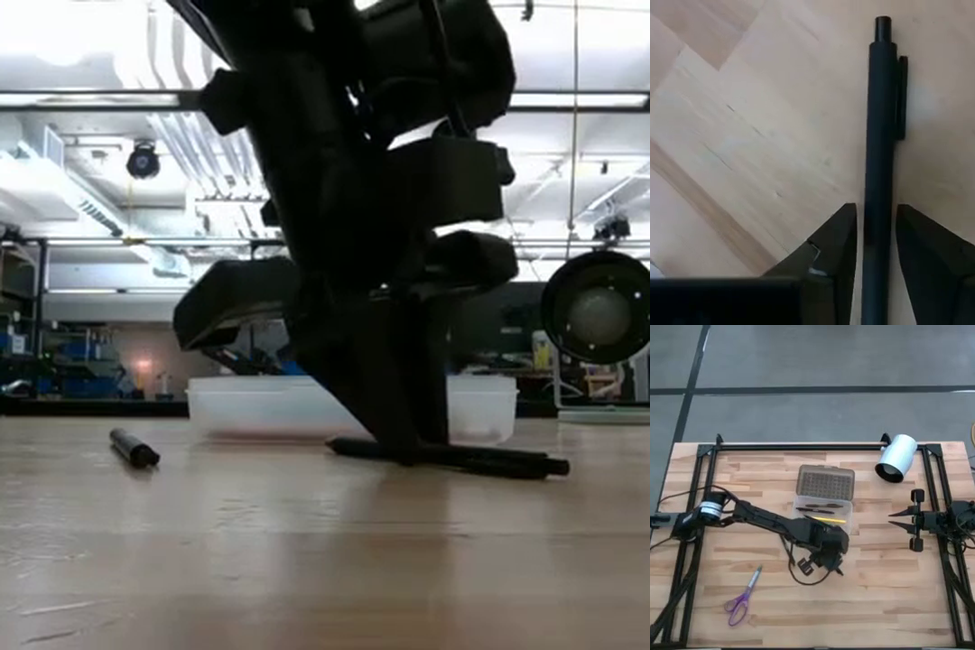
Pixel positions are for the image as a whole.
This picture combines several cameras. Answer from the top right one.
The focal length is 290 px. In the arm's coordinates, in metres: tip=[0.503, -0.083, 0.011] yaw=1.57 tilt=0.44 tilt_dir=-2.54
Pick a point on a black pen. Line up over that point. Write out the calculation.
Black pen: pixel (880, 126)
Going straight down, the gripper lands at: (877, 216)
Error right in the image ≈ 0.004 m
Error up in the image ≈ 0.032 m
Image right, in the arm's axes = (cos(yaw), sin(yaw)) = (cos(1.57), sin(1.57)) = (0.001, 1.000)
Image up, in the arm's axes = (-sin(yaw), cos(yaw)) = (-1.000, 0.001)
Move = error right × image right + error up × image up = 0.004 × (0.001, 1.000) + 0.032 × (-1.000, 0.001) = (-0.032, 0.004) m
Target = tip + move = (0.503, -0.083) + (-0.032, 0.004) = (0.471, -0.079) m
Distance to move = √((-0.032)² + 0.004²) = 0.032 m
Lined up already (within 0.02 m)? 0.032 ≥ 0.02, so no
